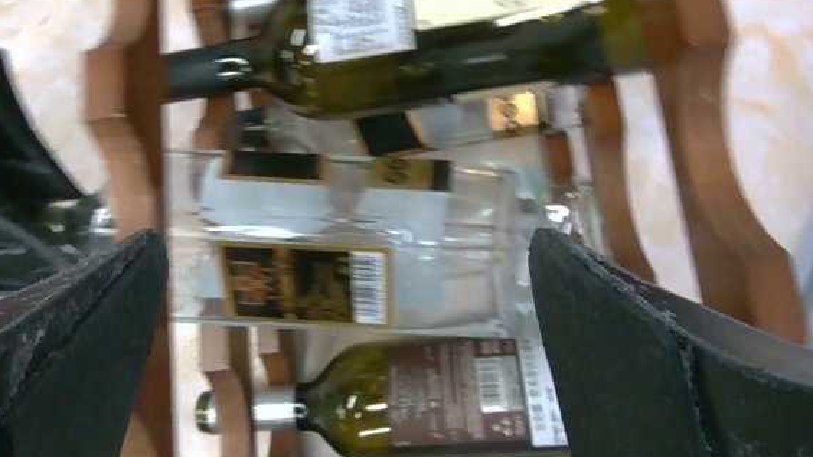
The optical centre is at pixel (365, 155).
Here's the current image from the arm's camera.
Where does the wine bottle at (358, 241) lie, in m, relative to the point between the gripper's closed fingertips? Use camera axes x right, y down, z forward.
(0.001, 0.014, 0.102)
